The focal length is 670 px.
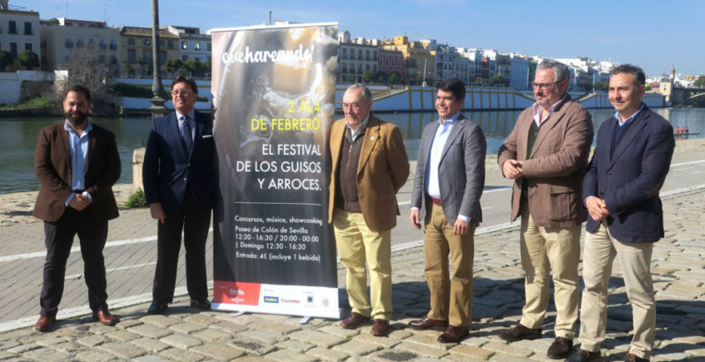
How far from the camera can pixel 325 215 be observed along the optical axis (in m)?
5.27

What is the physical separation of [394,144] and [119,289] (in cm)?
303

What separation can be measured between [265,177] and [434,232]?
147 cm

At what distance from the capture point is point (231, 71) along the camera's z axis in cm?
540

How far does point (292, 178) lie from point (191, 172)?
2.64 ft

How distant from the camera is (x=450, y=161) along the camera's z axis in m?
4.57

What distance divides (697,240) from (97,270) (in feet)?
22.7

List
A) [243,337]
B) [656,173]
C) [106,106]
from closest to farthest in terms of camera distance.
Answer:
1. [656,173]
2. [243,337]
3. [106,106]

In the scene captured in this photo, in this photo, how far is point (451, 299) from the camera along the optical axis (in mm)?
4703

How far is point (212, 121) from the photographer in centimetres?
547

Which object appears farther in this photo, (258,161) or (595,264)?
(258,161)

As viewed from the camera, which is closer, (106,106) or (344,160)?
(344,160)

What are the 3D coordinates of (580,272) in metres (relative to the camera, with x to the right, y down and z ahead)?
(2.19, 0.88, 6.48)

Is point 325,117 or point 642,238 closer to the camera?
point 642,238

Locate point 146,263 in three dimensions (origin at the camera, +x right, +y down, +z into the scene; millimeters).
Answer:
(-2189, 877, 7184)

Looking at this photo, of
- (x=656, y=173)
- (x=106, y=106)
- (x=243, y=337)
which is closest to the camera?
(x=656, y=173)

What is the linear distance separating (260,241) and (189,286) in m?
0.72

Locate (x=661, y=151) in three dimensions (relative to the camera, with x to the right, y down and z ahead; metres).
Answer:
(1.75, -0.17, 3.82)

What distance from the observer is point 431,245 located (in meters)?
4.77

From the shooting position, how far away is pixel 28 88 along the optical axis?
70.1 meters

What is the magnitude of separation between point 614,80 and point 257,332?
2.96 m

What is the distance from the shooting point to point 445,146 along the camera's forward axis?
4598 mm

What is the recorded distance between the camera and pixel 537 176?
432 centimetres
